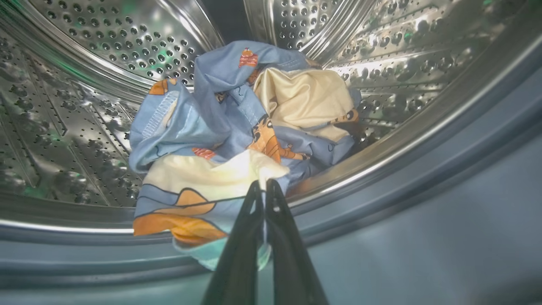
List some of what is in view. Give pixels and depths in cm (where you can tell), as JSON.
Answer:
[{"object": "grey seal", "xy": [381, 190], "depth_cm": 13.7}, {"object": "clothes", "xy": [236, 127]}]

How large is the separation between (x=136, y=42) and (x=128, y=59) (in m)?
0.029

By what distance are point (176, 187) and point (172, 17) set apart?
30.3 cm

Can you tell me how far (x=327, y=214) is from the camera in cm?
14.8

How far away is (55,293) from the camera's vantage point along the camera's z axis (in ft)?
0.358

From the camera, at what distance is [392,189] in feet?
0.435

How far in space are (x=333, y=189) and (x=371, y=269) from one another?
5.6cm

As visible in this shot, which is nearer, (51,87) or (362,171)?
(362,171)

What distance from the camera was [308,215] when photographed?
0.154 m

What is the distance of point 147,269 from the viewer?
0.463 ft

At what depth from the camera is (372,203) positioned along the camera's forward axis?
0.137 m

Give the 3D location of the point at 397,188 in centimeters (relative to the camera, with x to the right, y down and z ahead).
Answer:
(8.1, 1.6, 13.1)

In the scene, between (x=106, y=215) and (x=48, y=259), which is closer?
(x=48, y=259)

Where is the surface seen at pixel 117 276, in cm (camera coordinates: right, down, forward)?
(-10.2, 7.4, 13.2)

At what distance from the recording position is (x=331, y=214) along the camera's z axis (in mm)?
147

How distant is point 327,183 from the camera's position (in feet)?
0.524
